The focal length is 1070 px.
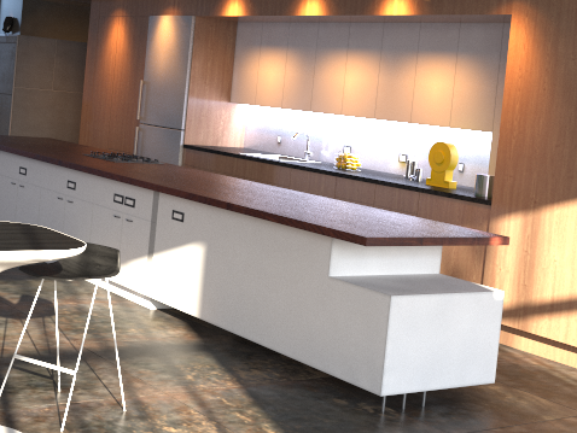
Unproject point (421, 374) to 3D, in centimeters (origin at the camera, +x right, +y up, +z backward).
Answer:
(74, -88, -605)

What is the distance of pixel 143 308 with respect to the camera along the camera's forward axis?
26.3ft

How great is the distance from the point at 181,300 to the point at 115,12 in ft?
20.7

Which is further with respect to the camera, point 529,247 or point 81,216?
point 81,216

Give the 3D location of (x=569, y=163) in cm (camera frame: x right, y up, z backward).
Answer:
(195, 37, -747)

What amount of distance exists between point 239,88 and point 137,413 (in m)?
6.64

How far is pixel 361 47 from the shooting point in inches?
396

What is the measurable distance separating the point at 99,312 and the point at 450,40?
3.81 metres

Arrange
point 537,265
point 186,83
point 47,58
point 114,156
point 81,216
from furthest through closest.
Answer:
point 47,58, point 186,83, point 114,156, point 81,216, point 537,265

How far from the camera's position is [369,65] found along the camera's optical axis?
32.7 ft

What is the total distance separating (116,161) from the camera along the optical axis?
9.30m

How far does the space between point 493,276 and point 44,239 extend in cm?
422

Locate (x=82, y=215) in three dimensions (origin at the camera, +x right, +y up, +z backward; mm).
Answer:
(-1696, 12, -8791)

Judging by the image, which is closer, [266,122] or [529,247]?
[529,247]

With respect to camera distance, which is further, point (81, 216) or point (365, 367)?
point (81, 216)

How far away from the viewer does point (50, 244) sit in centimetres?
461

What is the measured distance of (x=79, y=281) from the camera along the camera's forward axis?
8.77 meters

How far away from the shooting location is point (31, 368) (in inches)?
241

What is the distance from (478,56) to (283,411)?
423 centimetres

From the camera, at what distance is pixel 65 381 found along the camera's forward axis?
5.92 m

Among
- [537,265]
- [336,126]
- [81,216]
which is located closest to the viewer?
[537,265]

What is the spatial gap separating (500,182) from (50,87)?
26.9ft

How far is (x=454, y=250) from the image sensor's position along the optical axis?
835cm
